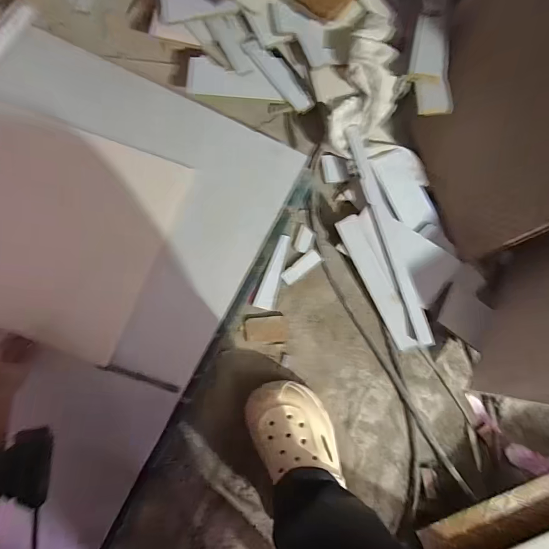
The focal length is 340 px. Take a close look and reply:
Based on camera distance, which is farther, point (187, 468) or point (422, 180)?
point (422, 180)

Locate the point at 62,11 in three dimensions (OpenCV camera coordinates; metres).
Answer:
(-0.444, -0.552, 0.711)

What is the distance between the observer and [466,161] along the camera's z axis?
2.113ft

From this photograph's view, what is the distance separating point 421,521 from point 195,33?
0.942 meters

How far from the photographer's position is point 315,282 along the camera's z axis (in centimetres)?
61.4

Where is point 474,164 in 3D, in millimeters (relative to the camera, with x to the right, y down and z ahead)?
(373, -205, 632)

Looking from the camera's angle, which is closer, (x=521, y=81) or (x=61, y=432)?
(x=61, y=432)

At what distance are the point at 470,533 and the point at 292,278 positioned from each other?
1.580 ft

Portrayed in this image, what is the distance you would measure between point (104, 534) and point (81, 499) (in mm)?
63

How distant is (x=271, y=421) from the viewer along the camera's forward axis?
0.503 meters

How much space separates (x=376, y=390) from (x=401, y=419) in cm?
6.1

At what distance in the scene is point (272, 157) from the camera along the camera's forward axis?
0.624 metres

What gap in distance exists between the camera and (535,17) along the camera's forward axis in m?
0.504

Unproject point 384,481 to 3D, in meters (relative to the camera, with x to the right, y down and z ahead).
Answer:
(0.182, 0.342, 0.560)

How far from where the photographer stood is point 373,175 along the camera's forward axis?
607 mm

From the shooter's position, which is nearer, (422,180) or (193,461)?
(193,461)

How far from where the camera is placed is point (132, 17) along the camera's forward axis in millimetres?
711

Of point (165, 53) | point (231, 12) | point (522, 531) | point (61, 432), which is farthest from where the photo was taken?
point (165, 53)

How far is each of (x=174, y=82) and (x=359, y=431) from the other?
0.759 meters

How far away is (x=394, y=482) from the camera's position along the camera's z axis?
1.843 feet

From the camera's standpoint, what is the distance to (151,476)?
523 millimetres

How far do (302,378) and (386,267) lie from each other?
0.781 feet

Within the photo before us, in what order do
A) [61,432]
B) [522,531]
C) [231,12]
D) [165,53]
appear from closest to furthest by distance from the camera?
[61,432] < [522,531] < [231,12] < [165,53]
